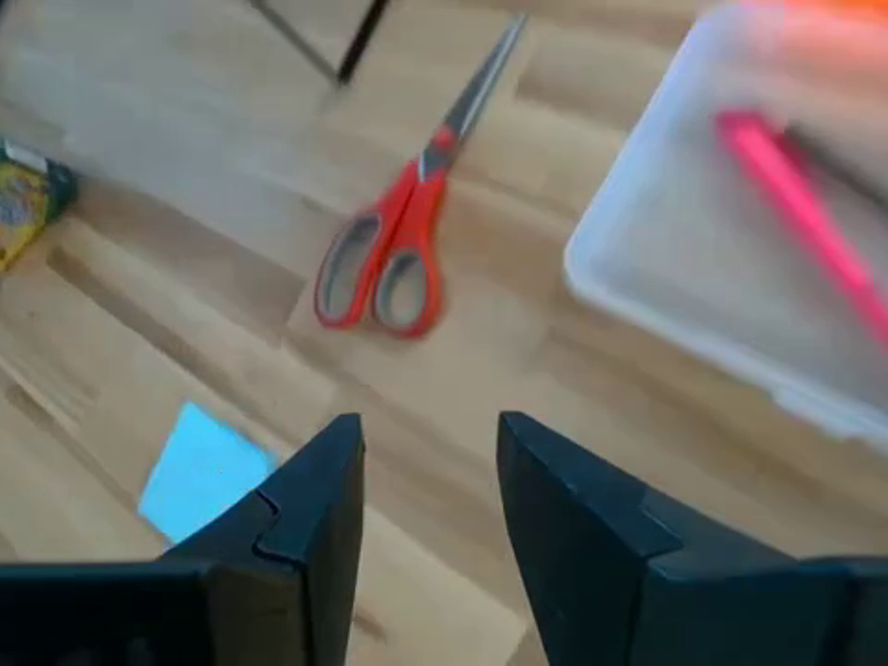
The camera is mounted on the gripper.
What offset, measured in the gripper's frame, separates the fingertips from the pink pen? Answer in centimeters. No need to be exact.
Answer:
My fingers reach the pink pen once I move 15 cm right, 5 cm up and 18 cm forward.
